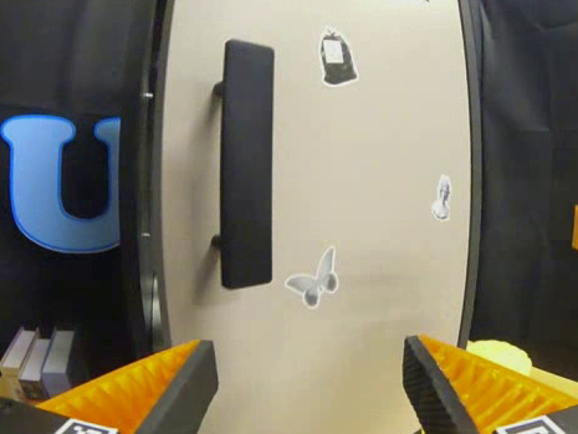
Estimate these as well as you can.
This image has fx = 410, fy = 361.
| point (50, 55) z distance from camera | 63.3 centimeters |
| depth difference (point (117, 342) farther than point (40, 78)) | 11.2 centimeters |
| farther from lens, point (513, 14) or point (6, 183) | Point (513, 14) |
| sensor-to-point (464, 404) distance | 9.3 centimeters |
